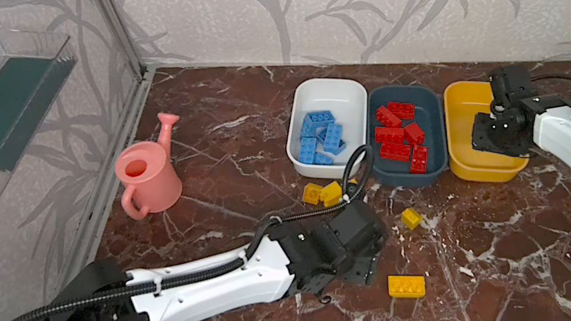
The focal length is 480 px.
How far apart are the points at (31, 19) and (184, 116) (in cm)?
37.2
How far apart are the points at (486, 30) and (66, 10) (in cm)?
94.9
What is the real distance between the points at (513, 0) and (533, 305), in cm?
66.9
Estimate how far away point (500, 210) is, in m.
0.974
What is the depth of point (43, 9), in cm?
90.8
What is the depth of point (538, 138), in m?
0.686
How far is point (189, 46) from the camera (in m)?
1.225
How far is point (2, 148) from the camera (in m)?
0.621
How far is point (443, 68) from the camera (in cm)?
123.6
